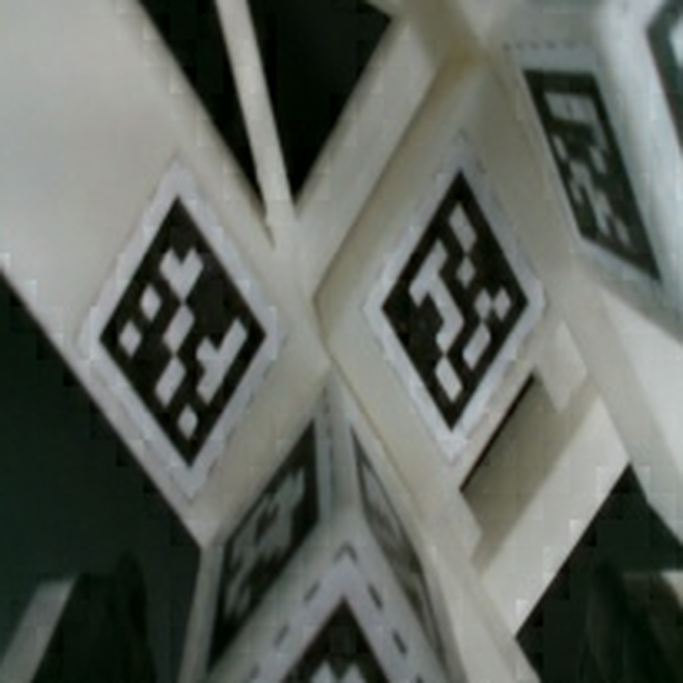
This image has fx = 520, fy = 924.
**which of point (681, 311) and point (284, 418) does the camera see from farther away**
Point (284, 418).

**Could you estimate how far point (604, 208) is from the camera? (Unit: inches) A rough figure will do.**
Roughly 3 inches.

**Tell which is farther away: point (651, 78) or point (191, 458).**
Point (191, 458).

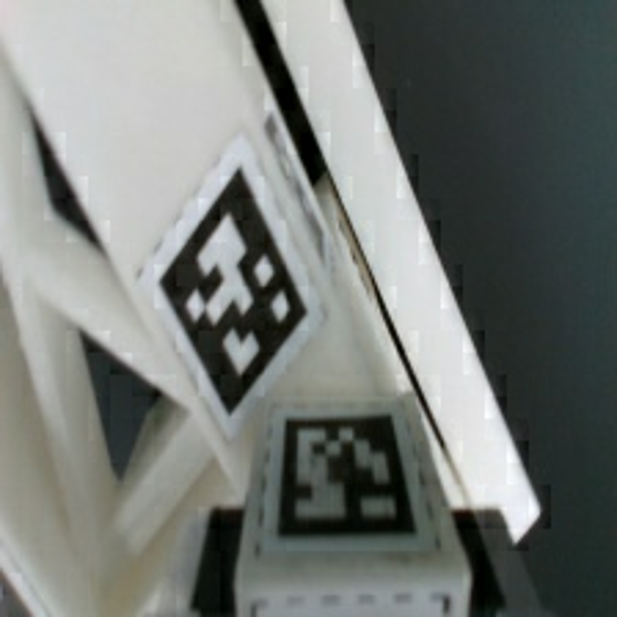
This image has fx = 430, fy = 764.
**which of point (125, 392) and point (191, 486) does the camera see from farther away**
Point (125, 392).

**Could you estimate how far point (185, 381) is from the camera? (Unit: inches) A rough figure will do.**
Roughly 3 inches.

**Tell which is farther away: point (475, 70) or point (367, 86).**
Point (475, 70).

